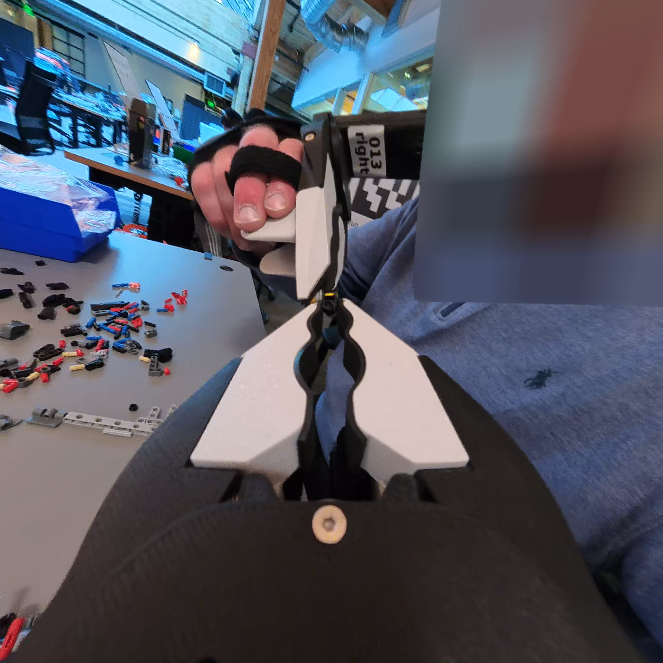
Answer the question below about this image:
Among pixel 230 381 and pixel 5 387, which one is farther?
pixel 5 387

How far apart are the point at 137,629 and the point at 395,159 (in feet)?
0.87

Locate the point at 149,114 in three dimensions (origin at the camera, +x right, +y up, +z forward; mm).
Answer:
(-1000, 1193, 1527)

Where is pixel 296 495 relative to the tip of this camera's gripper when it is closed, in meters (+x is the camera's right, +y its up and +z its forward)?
(-0.035, -0.179, 0.126)

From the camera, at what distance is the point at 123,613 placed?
1.57 inches

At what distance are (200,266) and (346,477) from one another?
57.5cm

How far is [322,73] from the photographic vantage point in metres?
4.85

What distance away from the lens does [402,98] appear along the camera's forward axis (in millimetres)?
3408

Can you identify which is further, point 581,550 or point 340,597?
point 581,550

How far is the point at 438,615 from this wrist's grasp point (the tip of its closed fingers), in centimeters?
12.6

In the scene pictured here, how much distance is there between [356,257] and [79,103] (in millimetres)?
6481

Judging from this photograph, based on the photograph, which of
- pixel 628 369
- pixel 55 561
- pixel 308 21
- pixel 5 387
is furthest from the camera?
pixel 308 21

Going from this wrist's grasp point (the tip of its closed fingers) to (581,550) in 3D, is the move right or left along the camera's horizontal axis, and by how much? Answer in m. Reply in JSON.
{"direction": "right", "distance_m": 0.196}

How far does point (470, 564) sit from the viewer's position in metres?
0.04

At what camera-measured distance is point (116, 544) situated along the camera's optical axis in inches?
1.97

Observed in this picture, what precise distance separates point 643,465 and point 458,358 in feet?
0.49

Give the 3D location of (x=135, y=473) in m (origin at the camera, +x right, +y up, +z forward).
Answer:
(-0.043, -0.031, 0.061)

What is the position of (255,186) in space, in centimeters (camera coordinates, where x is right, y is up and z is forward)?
(-4.5, 8.6, 16.4)

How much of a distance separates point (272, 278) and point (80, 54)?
25.837 ft

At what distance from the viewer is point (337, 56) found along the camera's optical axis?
173.46 inches

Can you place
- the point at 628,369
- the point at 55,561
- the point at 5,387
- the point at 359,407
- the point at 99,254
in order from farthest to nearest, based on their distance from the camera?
the point at 99,254
the point at 5,387
the point at 628,369
the point at 55,561
the point at 359,407

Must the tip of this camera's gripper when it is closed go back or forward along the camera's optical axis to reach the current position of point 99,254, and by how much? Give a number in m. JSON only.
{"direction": "forward", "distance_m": 0.396}

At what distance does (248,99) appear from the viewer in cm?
335.9

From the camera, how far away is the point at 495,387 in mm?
270

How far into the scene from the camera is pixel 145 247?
648 millimetres

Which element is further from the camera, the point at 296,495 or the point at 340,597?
the point at 296,495

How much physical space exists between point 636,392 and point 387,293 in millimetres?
263
